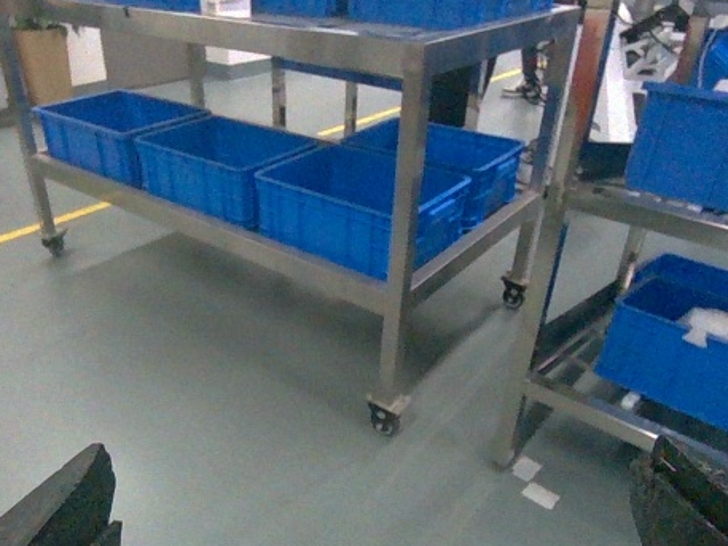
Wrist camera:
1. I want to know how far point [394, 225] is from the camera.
roughly 1.29 metres
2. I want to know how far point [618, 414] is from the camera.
roughly 1.24 metres
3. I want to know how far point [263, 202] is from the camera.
roughly 1.56 metres
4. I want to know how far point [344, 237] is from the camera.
roughly 1.45 metres
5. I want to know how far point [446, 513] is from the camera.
roughly 1.35 metres
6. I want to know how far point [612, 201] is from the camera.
roughly 1.10 metres
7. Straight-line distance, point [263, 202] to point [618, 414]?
roughly 0.91 metres
